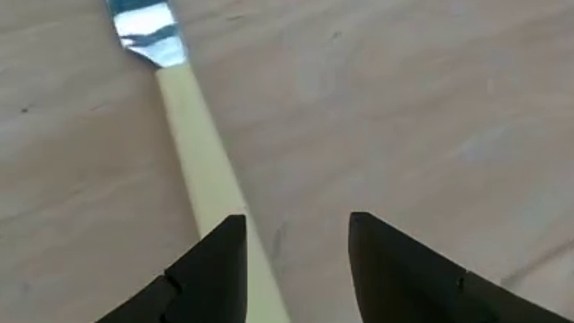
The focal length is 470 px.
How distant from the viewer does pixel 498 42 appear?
0.182 meters

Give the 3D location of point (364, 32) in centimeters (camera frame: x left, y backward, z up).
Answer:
(-2.6, -15.9, 4.4)

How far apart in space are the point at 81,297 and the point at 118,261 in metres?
0.015

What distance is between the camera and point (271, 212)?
15.3 centimetres

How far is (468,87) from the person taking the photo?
179 millimetres

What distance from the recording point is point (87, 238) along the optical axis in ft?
0.429

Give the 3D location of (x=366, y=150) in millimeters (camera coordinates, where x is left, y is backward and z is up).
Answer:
(-27, -165, 4)

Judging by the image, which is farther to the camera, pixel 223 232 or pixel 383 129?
pixel 383 129

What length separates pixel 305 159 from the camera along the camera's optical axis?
0.511 feet

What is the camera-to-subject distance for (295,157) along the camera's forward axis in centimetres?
15.4

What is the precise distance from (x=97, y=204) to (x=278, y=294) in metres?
0.067

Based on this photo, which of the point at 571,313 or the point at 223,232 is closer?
the point at 223,232

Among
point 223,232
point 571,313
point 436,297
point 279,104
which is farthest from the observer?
point 571,313

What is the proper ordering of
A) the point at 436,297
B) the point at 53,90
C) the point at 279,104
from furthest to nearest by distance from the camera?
1. the point at 279,104
2. the point at 53,90
3. the point at 436,297

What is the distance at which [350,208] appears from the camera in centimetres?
16.5

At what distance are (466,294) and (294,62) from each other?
0.322ft

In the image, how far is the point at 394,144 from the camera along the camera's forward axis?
6.67 inches

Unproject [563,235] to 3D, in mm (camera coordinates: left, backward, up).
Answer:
(-118, -210, -32)

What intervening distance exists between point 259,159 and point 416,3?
7.8 centimetres

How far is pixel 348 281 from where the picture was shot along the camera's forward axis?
0.169m

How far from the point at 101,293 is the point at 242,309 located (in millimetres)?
65

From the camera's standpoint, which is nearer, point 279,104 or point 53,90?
point 53,90

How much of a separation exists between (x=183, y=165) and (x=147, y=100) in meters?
0.022
